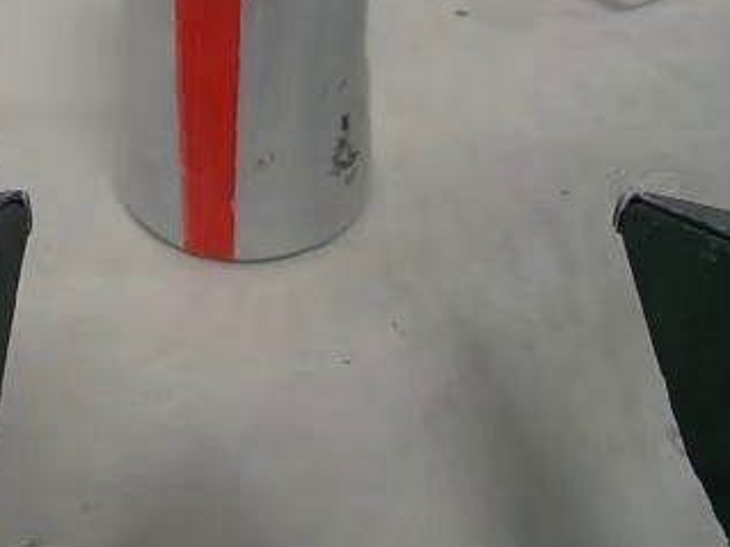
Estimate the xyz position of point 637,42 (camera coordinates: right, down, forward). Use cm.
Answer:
(7.2, -6.2, 24.5)

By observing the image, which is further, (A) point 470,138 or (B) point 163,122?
(A) point 470,138

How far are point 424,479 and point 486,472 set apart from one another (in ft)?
0.033

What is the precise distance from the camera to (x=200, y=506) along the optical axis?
0.145 m

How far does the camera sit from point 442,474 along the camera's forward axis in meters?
0.154

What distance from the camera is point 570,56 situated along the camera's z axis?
0.783ft

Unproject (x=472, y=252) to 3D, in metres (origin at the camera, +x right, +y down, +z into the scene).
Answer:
(0.021, -0.005, 0.188)

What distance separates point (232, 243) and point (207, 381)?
26mm

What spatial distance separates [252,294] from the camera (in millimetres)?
176

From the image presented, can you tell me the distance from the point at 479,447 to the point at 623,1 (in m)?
0.155

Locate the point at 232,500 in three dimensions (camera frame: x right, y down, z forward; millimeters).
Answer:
(-21, 36, 147)

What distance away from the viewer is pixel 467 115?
0.717 ft

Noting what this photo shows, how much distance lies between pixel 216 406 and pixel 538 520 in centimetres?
5.5

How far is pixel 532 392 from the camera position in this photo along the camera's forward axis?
16.6 cm

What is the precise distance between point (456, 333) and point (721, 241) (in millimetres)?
87

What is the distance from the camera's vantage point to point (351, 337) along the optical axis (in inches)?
6.74

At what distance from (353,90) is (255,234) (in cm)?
3.2

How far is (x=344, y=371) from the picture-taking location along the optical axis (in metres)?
0.166

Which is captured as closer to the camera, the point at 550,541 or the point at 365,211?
the point at 550,541

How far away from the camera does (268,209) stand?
0.163 m
